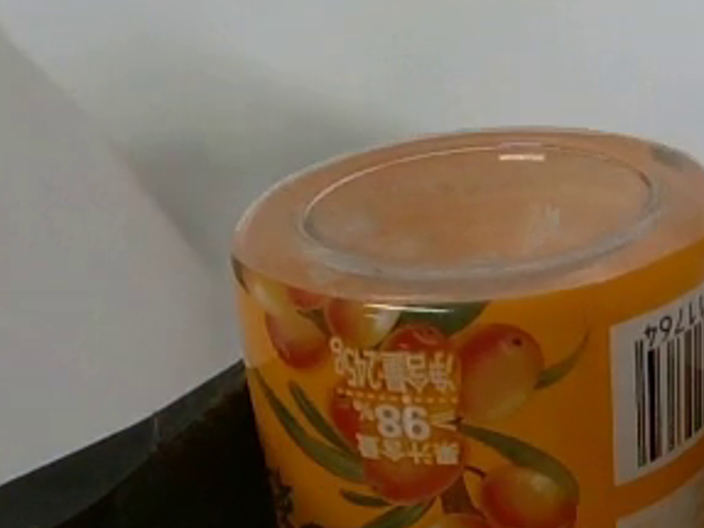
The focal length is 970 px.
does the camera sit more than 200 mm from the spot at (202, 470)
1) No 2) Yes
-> 1
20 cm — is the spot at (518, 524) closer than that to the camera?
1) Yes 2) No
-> 1
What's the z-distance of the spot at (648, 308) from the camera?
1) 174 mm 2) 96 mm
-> 2
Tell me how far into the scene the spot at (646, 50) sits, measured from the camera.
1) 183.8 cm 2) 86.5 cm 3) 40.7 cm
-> 3
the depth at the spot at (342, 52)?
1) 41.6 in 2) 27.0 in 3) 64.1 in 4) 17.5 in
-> 4
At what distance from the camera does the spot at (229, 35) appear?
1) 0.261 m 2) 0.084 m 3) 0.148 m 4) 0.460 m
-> 4
